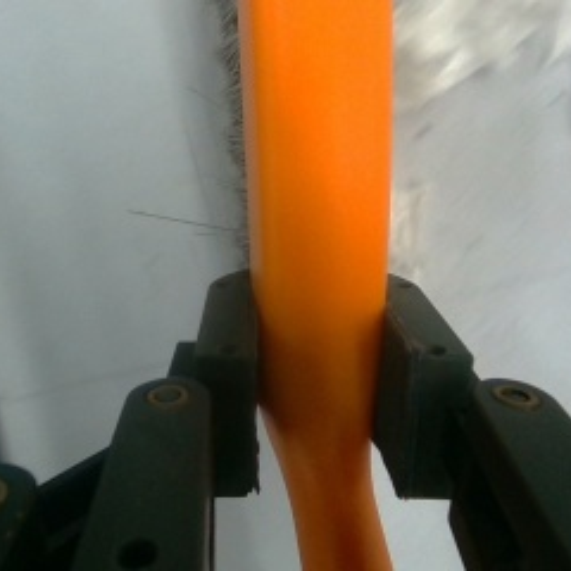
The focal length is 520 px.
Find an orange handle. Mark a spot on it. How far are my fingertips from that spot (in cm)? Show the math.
Where the fingertips would meet: at (303, 324), depth ≈ 11.2 cm
Orange handle: at (315, 41), depth ≈ 7.6 cm
Ahead = object depth - fingertip depth = 7.6 - 11.2 = -3.6 cm
Right of the fingertips ≈ -0.1 cm
Down from the fingertips ≈ -4.4 cm
Total distance = √(ahead² + right² + down²) = √((-3.6)² + (-0.1)² + (-4.4)²) = 5.7 cm
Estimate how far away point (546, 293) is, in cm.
15.4
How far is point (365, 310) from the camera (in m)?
0.09
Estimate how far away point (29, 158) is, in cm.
15.9
